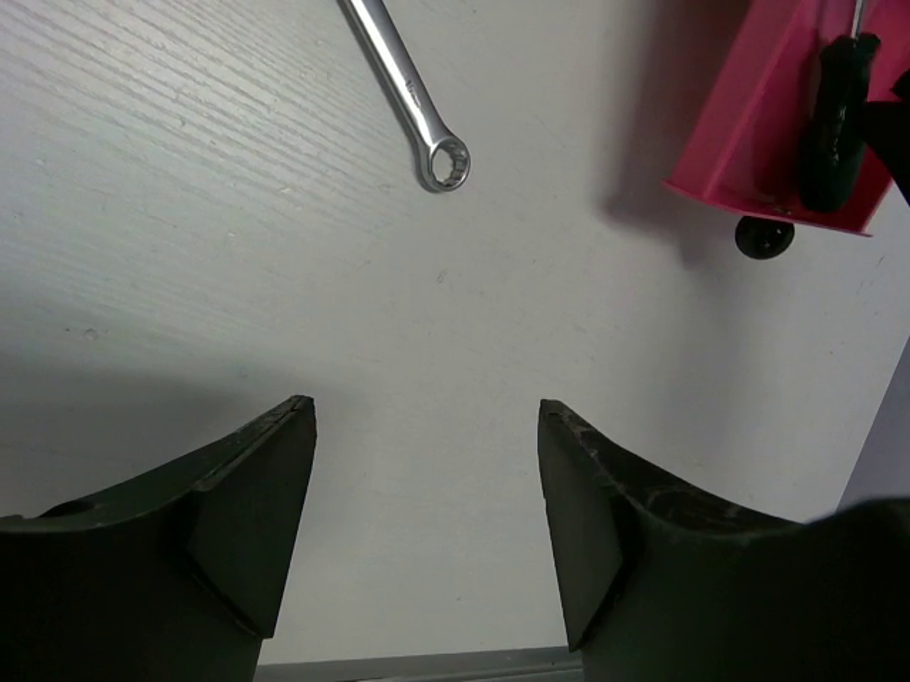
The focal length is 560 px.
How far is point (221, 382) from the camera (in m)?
0.22
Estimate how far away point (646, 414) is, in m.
0.39
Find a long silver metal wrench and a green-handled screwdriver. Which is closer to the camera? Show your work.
Long silver metal wrench: at (421, 120), depth ≈ 23.1 cm
Green-handled screwdriver: at (832, 148), depth ≈ 30.2 cm
Comparison: 23.1 < 30.2
Answer: long silver metal wrench
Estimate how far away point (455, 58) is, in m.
0.24
